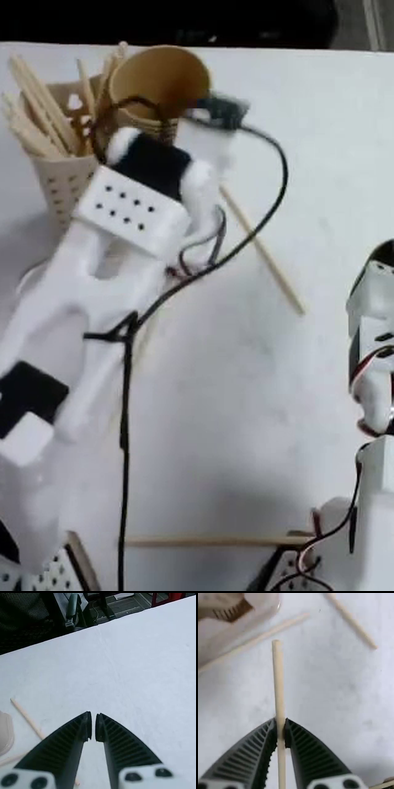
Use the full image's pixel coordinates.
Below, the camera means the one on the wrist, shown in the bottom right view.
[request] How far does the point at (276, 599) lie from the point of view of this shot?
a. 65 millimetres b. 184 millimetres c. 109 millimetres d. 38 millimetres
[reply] b
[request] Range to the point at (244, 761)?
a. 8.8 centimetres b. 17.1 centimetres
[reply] a
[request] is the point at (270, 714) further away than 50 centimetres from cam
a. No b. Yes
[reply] a
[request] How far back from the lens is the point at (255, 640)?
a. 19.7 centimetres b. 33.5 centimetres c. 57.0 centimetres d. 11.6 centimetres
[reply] a
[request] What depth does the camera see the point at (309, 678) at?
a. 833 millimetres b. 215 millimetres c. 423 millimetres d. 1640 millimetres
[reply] b
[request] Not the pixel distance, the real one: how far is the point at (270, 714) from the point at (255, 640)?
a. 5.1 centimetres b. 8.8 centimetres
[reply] b
